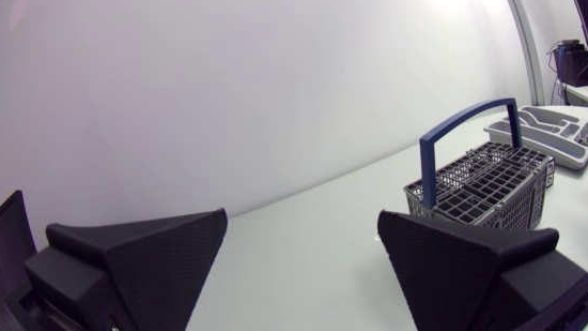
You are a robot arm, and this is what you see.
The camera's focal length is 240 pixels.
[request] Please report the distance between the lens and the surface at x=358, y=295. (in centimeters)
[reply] 32.5 centimeters
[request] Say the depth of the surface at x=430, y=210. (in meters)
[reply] 0.263 meters
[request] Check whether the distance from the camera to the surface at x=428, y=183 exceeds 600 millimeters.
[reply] Nope
